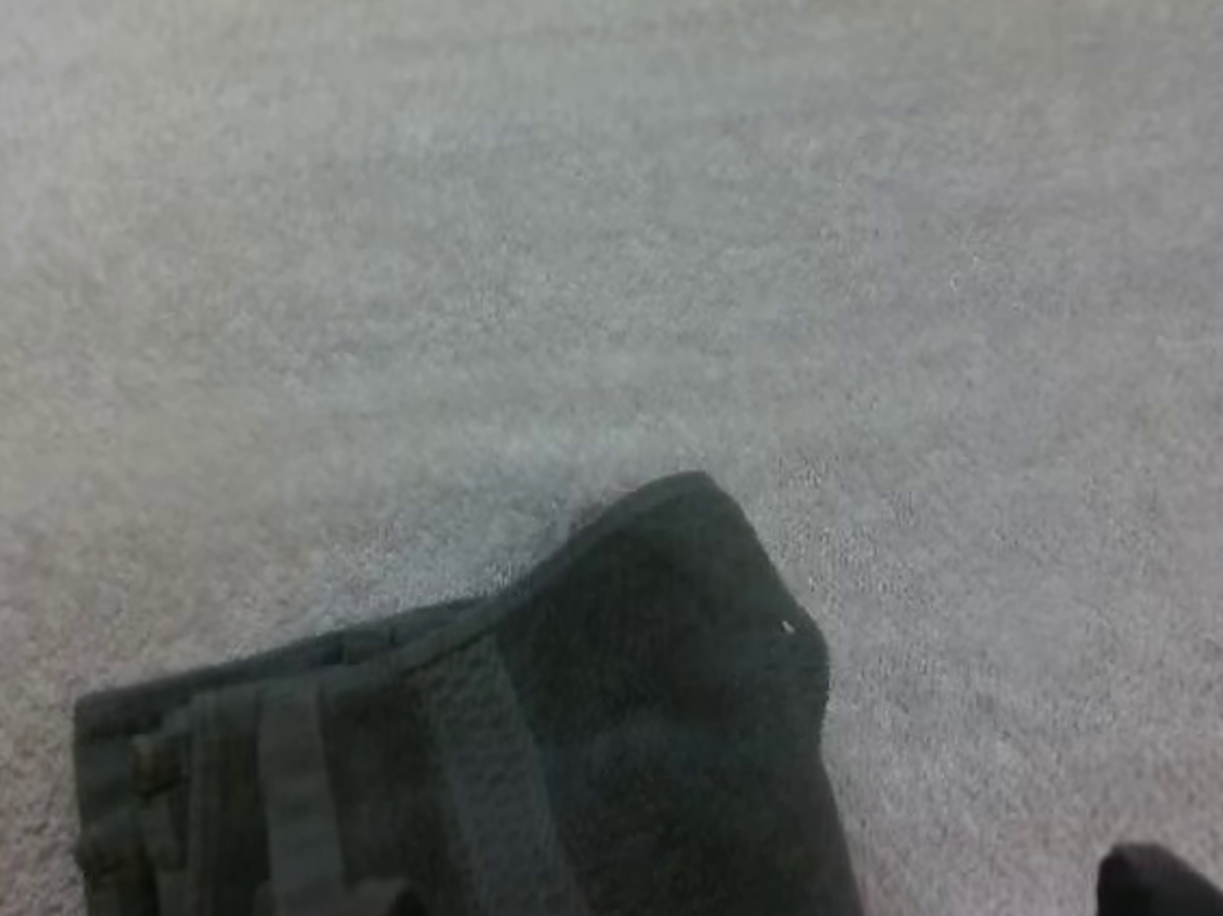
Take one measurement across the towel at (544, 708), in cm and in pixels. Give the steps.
Actual size ≈ 21.9 cm
Edges: (76, 708), (825, 708)
Size in pixels = 825 - 76 = 749 px
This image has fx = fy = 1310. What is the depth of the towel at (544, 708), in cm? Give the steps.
Depth = focal length × actual size / size in pixels = 1310 × 21.9 / 749 = 38.3 cm
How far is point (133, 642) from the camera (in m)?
0.404
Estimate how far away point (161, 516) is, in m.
0.419
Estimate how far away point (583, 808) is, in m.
0.352
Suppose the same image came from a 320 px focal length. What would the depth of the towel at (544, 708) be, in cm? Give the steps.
Depth = focal length × actual size / size in pixels = 320 × 21.9 / 749 = 9.4 cm
